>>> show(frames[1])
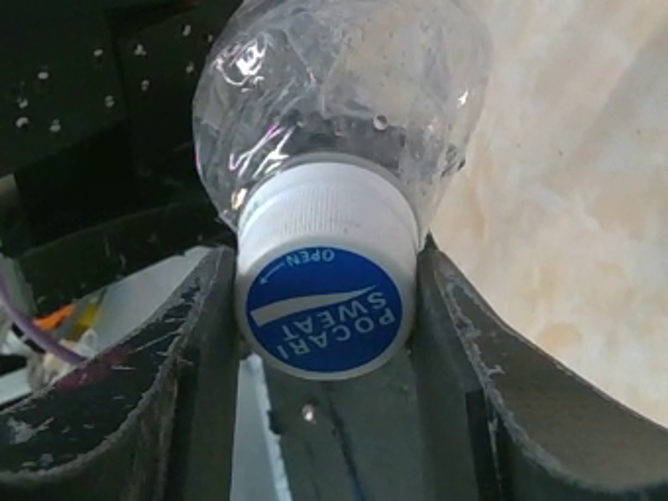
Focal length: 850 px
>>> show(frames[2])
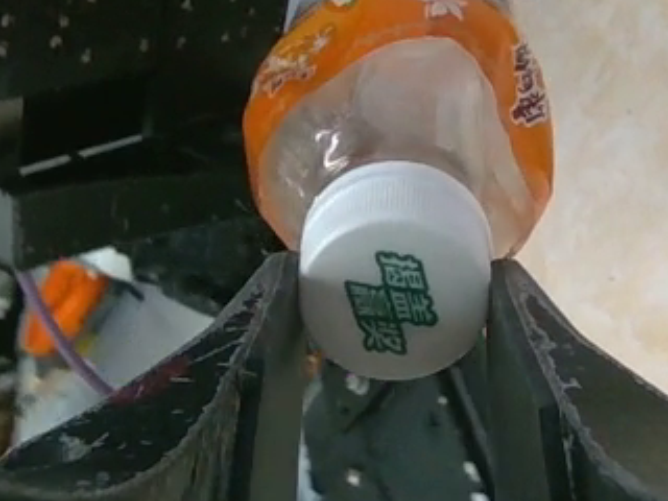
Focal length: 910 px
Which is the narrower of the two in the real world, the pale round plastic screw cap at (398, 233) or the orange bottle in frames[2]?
the pale round plastic screw cap

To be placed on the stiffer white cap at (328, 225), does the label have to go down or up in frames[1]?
up

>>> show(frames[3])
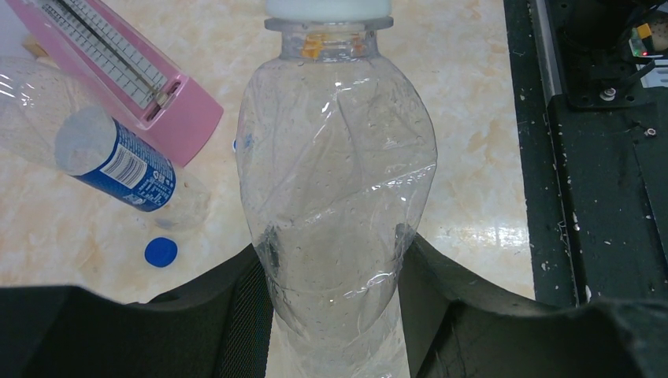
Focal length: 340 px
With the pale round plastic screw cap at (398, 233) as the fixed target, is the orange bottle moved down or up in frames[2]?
down

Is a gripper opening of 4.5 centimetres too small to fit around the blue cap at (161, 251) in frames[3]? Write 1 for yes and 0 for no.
0

